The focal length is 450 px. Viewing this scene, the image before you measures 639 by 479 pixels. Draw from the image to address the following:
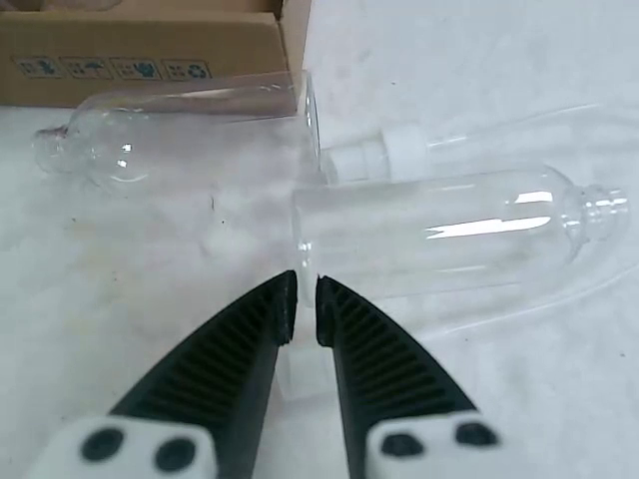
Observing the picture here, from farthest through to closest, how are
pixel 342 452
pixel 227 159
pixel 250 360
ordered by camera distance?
pixel 227 159
pixel 342 452
pixel 250 360

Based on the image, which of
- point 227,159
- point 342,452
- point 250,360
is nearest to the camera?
point 250,360

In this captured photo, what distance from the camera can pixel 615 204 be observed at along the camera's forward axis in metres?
0.188

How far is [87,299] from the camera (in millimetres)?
184

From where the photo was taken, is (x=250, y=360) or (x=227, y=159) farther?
(x=227, y=159)

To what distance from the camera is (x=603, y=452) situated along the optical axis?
15.0 centimetres

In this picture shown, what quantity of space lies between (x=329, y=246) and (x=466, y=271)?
5.6 centimetres

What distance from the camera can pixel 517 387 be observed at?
160 mm

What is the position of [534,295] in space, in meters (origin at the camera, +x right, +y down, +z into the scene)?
(0.080, 0.022, 0.174)

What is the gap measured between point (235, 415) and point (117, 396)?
10.3 cm

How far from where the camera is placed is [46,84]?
193mm

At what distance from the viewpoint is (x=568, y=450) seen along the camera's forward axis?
0.494 ft

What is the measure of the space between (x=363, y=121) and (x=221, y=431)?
0.168m

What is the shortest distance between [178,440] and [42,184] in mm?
186

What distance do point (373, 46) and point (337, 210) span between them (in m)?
0.103

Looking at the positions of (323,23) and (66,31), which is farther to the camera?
(323,23)

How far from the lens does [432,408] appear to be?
8.6 centimetres

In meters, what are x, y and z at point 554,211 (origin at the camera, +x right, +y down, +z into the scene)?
(0.093, -0.012, 0.186)

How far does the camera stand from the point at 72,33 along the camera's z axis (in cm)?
16.7

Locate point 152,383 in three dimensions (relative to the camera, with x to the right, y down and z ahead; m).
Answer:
(-0.035, 0.029, 0.090)

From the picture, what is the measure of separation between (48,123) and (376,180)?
16.5cm

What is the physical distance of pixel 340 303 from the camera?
5.17 inches

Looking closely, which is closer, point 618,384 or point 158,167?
point 618,384
